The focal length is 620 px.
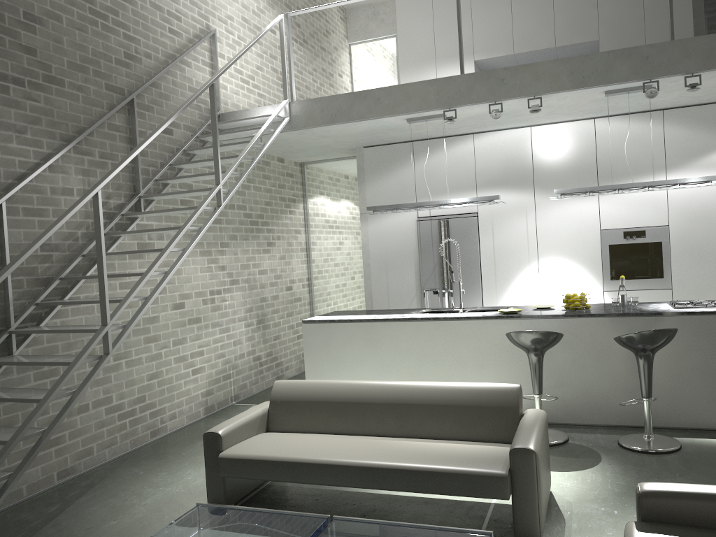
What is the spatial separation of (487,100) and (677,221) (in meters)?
2.63

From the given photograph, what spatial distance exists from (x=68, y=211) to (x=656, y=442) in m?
4.45

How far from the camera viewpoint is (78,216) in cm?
506

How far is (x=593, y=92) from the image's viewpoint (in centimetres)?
585

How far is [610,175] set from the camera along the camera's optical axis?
22.9ft

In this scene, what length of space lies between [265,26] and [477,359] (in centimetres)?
531

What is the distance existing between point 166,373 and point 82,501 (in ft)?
5.75

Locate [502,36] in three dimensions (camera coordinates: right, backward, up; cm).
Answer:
(219, -939, 352)

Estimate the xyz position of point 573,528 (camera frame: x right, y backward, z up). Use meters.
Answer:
(1.21, -3.48, -1.46)

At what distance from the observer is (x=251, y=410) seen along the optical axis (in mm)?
4430

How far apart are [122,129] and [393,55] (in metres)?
6.49

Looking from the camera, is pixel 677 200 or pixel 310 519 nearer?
pixel 310 519

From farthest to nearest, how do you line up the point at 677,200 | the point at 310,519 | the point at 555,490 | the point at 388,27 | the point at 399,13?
the point at 388,27 > the point at 399,13 > the point at 677,200 > the point at 555,490 > the point at 310,519

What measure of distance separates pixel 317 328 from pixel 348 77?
246 inches

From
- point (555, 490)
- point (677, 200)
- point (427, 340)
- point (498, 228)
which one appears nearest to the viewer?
point (555, 490)

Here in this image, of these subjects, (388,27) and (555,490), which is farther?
(388,27)

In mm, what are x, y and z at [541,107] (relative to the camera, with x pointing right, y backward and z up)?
(1878, -6345, 1649)

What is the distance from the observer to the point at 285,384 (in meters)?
4.57

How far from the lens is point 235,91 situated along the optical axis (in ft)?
24.4

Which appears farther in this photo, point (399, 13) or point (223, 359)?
point (399, 13)

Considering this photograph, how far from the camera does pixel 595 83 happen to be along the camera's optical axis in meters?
5.62

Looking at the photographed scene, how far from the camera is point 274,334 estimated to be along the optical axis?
26.3 ft

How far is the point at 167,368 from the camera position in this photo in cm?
600
